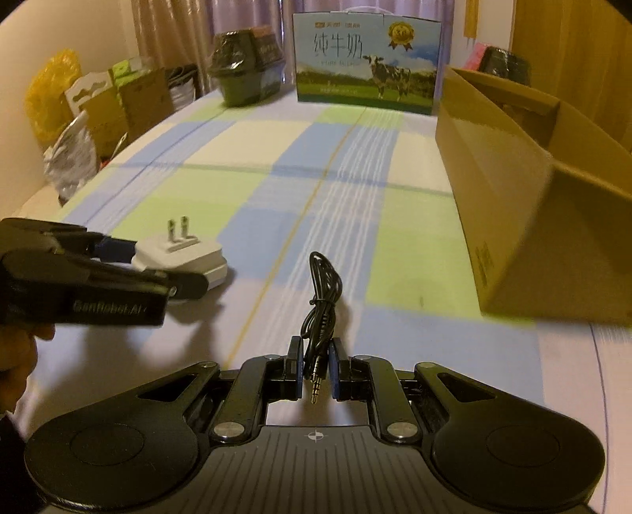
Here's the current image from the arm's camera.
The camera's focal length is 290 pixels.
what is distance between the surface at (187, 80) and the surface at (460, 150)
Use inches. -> ~61.1 in
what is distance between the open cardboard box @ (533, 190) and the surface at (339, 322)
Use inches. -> ~6.1 in
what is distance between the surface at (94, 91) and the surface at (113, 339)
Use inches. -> ~61.7 in
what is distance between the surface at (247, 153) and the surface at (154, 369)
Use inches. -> ~12.6 in
